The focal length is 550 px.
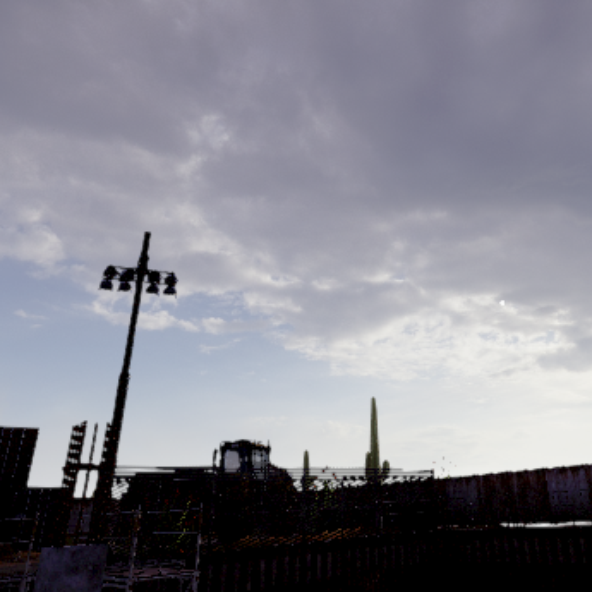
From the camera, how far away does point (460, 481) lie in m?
28.7

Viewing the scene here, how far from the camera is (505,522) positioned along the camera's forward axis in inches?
1030

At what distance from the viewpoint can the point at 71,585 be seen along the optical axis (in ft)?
25.0

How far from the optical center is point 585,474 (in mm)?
23256

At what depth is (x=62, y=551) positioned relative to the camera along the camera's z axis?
25.2ft

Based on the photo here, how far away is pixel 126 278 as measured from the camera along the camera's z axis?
2272 centimetres

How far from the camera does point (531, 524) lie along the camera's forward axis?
26.7 meters

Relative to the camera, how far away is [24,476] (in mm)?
28017
